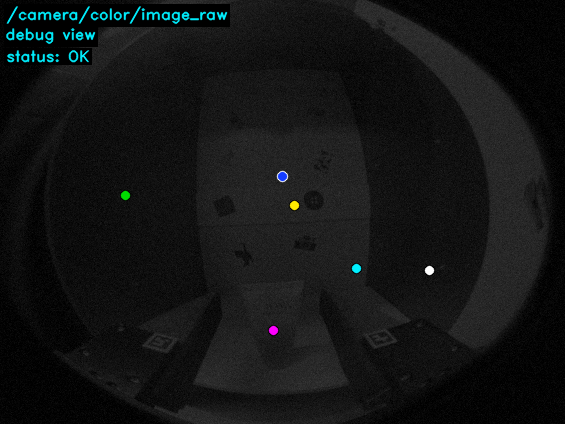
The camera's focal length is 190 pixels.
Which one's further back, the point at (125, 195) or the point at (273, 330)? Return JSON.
{"estimate": "point at (125, 195)"}

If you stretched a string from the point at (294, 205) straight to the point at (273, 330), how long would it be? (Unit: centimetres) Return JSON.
{"estimate_cm": 28.8}

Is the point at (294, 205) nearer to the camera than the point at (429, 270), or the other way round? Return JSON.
{"estimate": "point at (429, 270)"}

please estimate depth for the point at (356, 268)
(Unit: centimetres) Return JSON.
{"estimate_cm": 39.4}

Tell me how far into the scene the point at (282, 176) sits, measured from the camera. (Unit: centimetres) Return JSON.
{"estimate_cm": 39.1}

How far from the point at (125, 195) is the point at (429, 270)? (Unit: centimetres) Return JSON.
{"estimate_cm": 40.4}

